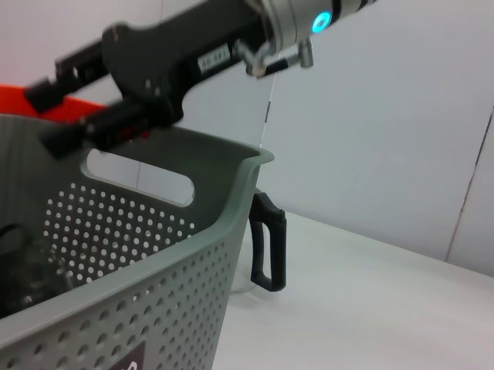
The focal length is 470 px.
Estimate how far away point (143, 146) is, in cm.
39.0
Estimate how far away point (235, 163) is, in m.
0.350
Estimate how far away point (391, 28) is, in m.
0.838
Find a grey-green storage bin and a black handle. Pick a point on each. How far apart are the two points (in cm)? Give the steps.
Grey-green storage bin: pixel (150, 310), depth ≈ 21.6 cm
Black handle: pixel (265, 213), depth ≈ 51.0 cm
Offset in the image plane ≈ 7.3 cm
Depth offset = 51.0 - 21.6 = 29.4 cm
Straight-line distance = √(offset in the image plane² + depth offset²) = √(7.3² + 29.4²) = 30.3 cm
